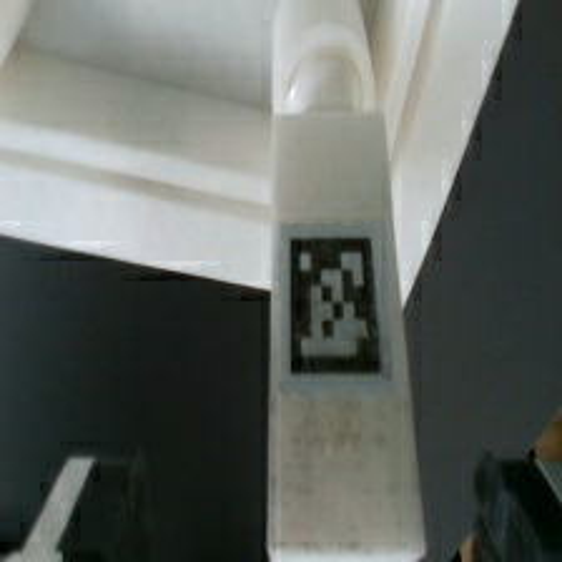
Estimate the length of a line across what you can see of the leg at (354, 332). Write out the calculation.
True size ≈ 3.0 cm
Opposite edges: (272, 332), (402, 332)
Apparent size = 402 − 272 = 130 px
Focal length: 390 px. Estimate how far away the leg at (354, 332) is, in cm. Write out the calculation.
Depth = focal length × true size ÷ apparent size = 390 × 3.0 ÷ 130 = 9.0 cm
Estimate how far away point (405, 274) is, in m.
0.159
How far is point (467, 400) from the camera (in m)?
0.245
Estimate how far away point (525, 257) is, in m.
0.195
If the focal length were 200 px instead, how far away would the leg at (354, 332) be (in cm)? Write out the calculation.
Depth = focal length × true size ÷ apparent size = 200 × 3.0 ÷ 130 = 4.6 cm
